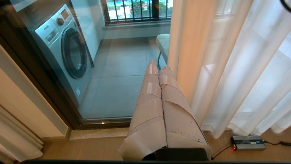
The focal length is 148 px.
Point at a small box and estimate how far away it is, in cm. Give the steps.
Pixel: (248, 142)
Edge pixels: (231, 143), (263, 142)
Size in pixels = √((263 − 231)² + (143 − 142)²) = 32 px
Physical size ≈ 24.1 cm
Depth = focal length × physical size / size in pixels = 148 × 24.1 / 32 = 111.5 cm
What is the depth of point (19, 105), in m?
0.929
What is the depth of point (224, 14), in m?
0.532
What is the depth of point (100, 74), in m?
0.938
